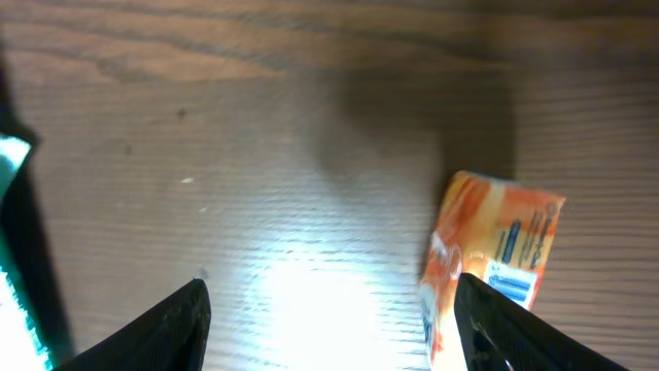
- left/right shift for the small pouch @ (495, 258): 5.7 centimetres to the right
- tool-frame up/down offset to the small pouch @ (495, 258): 0.2 centimetres up
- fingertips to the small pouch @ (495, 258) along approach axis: 2.0 centimetres
